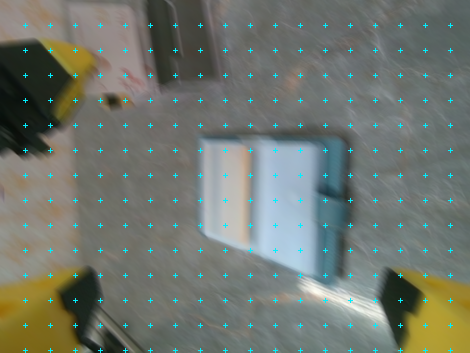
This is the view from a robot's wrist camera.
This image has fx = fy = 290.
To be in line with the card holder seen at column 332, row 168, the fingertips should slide 6 cm right.
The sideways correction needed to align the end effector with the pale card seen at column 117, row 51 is 11 cm left.
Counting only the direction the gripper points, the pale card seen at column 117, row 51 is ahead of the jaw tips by 21 cm.
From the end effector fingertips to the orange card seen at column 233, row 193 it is 16 cm.
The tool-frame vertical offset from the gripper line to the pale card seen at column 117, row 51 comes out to 6 cm up.
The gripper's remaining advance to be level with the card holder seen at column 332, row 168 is 11 cm.
